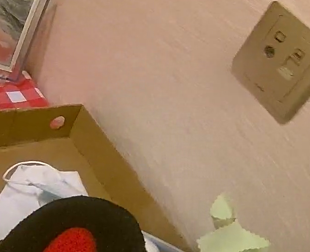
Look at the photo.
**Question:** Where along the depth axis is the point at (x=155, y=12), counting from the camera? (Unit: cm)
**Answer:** 41.3

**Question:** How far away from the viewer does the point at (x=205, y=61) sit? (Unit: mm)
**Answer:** 373

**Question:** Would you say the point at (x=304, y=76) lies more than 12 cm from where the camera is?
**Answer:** Yep

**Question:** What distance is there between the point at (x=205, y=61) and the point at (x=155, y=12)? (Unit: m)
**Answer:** 0.094

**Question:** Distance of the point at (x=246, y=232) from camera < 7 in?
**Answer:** Nope

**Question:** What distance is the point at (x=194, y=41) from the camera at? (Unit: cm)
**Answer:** 38.1

